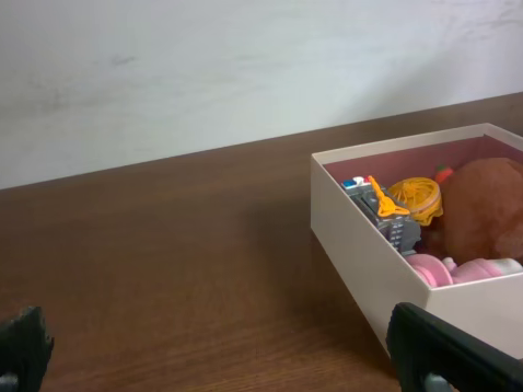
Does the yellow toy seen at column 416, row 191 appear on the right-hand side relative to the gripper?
yes
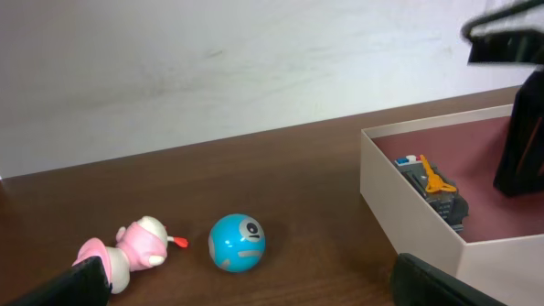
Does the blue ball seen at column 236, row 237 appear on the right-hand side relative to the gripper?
no
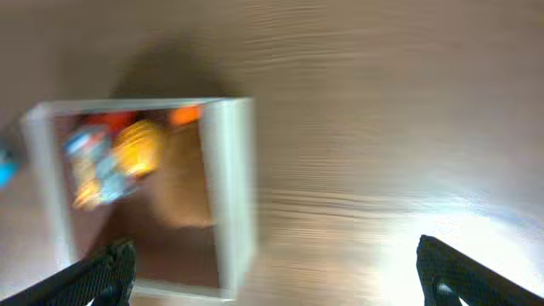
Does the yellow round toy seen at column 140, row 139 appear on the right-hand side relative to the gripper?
no
